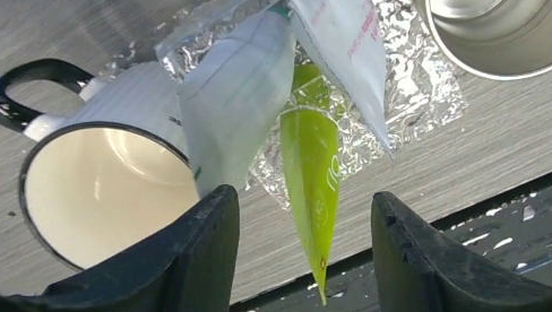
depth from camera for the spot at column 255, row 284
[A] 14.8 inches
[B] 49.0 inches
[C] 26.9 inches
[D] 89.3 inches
[A]

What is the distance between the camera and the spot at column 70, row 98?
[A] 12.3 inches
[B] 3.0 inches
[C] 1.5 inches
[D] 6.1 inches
[A]

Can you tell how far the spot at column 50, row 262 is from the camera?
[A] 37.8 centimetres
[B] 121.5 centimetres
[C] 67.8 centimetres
[A]

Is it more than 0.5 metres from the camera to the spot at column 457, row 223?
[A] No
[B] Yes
[A]

